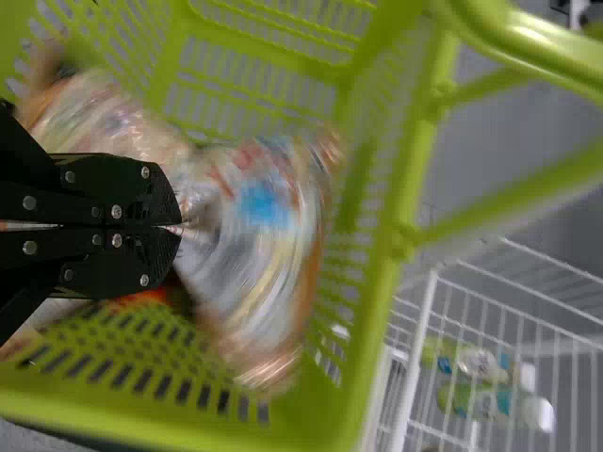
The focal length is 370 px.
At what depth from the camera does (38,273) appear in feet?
0.345

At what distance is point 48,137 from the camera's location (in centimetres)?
20.5

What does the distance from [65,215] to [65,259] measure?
0.051 feet

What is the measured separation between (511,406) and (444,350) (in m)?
0.111

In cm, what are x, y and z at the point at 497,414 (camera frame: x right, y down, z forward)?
(25.3, 25.3, 48.6)

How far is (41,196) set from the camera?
101 millimetres

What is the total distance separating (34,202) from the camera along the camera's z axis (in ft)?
0.329

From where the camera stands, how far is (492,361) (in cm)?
52.7

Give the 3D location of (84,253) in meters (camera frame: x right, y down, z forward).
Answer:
(-0.070, 0.010, 0.117)

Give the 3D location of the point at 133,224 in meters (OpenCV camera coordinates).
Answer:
(-0.064, 0.000, 0.138)

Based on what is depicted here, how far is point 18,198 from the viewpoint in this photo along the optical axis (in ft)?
0.313

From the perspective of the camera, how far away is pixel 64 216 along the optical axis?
0.359ft

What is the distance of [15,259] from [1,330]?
0.059 ft

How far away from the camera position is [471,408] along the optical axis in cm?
51.2

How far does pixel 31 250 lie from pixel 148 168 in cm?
5.4

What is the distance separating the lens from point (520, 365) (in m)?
0.521
